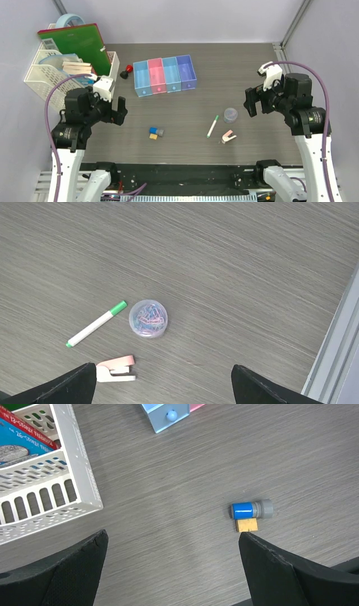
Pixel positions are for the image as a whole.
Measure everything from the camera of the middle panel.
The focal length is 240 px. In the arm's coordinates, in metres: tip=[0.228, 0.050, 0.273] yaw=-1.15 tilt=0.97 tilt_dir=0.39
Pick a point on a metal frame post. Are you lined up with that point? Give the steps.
Metal frame post: at (338, 345)
Spot straight below the gripper: (158, 363)
Error right in the image: about 0.335 m
Error up in the image: about 0.033 m
Image right, in the arm's axes = (cos(yaw), sin(yaw)) = (cos(-1.15), sin(-1.15)) = (0.408, -0.913)
Image up, in the arm's axes = (-sin(yaw), cos(yaw)) = (0.913, 0.408)
Move = error right * image right + error up * image up = 0.335 * (0.408, -0.913) + 0.033 * (0.913, 0.408) = (0.167, -0.292) m
Goal = tip + move = (0.228, 0.050) + (0.167, -0.292) = (0.395, -0.242) m
Length of the move = sqrt(0.167^2 + (-0.292)^2) = 0.336 m
Lined up (within 0.02 m)? 0.336 >= 0.02, so no
